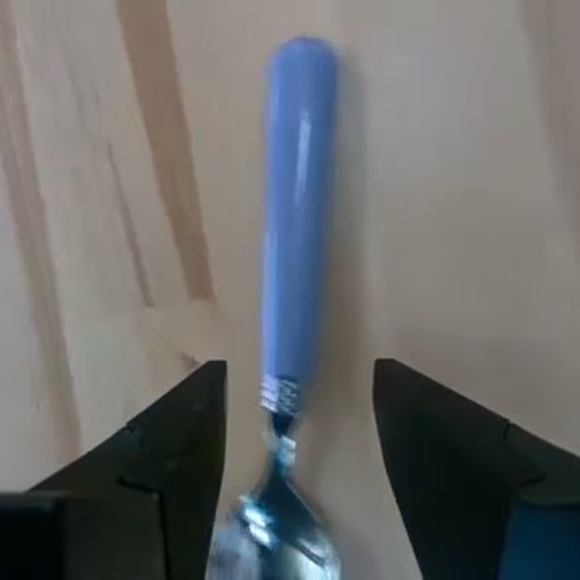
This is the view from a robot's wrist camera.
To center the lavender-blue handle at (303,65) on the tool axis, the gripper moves 0.1 cm right and 6.4 cm up.
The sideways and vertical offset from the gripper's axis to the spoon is 0.7 cm left and 5.0 cm down.
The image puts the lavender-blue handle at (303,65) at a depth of 12.5 cm.
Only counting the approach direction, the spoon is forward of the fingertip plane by 0.7 cm.
